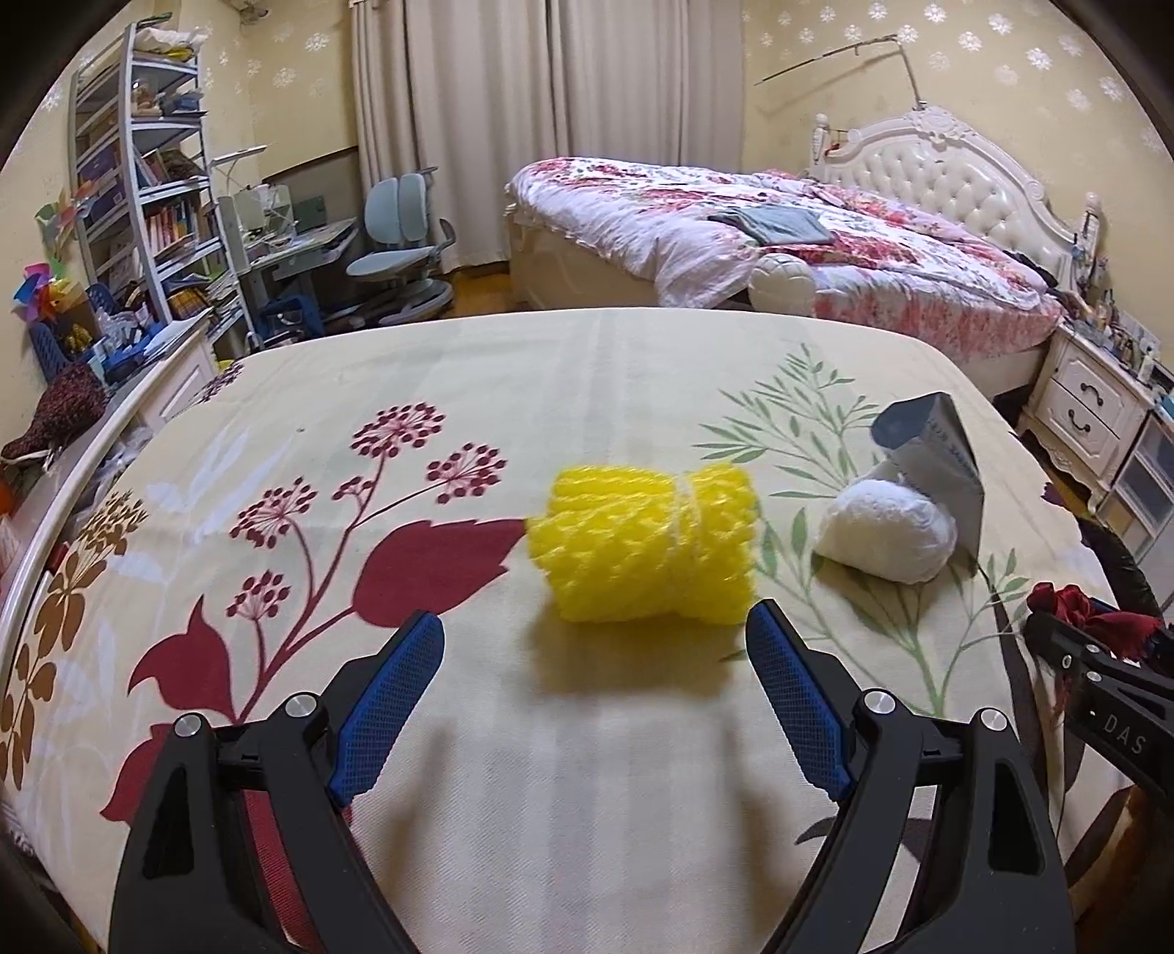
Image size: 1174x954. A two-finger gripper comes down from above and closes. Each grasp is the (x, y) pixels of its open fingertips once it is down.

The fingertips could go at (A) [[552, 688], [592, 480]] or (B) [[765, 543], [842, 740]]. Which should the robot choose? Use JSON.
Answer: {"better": "A", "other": "finger_hits_object"}

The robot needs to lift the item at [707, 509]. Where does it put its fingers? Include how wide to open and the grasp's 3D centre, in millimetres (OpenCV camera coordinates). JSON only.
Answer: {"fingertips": [[517, 546], [775, 565]], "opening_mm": 87, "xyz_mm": [18, 21, 145]}

